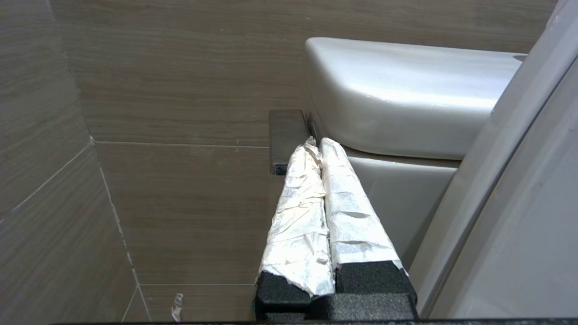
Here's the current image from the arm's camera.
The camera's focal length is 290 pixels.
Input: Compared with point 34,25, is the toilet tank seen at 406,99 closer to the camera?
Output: Yes
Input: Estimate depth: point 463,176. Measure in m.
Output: 0.119 metres
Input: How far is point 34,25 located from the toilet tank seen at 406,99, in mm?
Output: 375 millimetres
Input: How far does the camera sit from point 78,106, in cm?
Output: 37.3 centimetres
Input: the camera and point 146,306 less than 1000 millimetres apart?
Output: Yes
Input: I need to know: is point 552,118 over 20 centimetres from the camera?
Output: No
